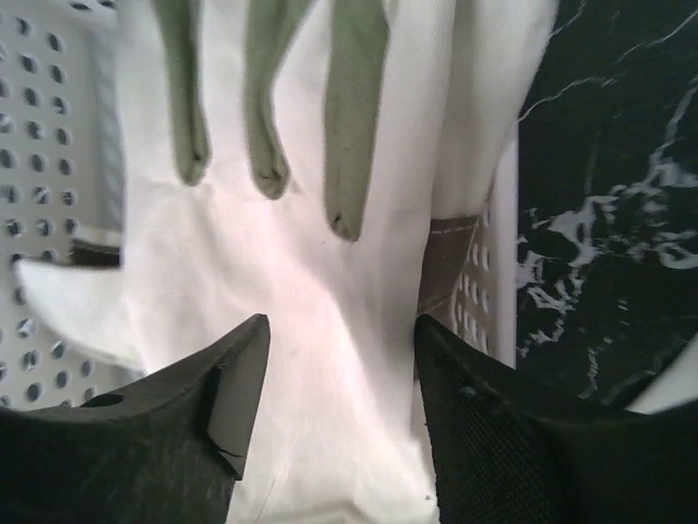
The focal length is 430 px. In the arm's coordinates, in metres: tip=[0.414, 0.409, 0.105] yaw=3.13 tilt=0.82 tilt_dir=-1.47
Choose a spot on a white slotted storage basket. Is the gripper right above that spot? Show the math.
White slotted storage basket: at (61, 177)
Where the gripper would land: (351, 310)
Offset right in the image ≈ -0.146 m
Offset up in the image ≈ 0.059 m
Image right, in the arm's axes = (cos(yaw), sin(yaw)) = (cos(3.13), sin(3.13)) = (-1.000, 0.012)
Image up, in the arm's axes = (-sin(yaw), cos(yaw)) = (-0.012, -1.000)
Move = offset right * image right + offset up * image up = -0.146 * (-1.000, 0.012) + 0.059 * (-0.012, -1.000) = (0.145, -0.061) m
Goal = tip + move = (0.414, 0.409) + (0.145, -0.061) = (0.559, 0.348) m
Distance to move = sqrt(0.145^2 + (-0.061)^2) = 0.157 m
Lined up (within 0.02 m)? 0.157 >= 0.02, so no
